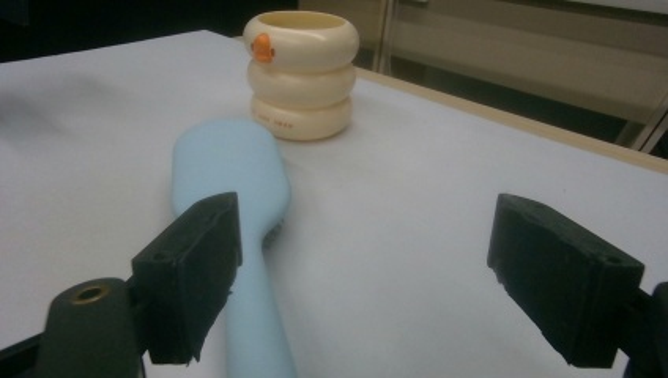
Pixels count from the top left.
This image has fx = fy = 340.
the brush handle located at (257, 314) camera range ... 14.8 cm.
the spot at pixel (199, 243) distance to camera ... 7.0 cm.
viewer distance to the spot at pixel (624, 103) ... 134.3 cm.
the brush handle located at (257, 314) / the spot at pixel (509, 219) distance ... 11.1 cm.
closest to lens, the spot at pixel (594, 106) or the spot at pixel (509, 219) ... The spot at pixel (509, 219).
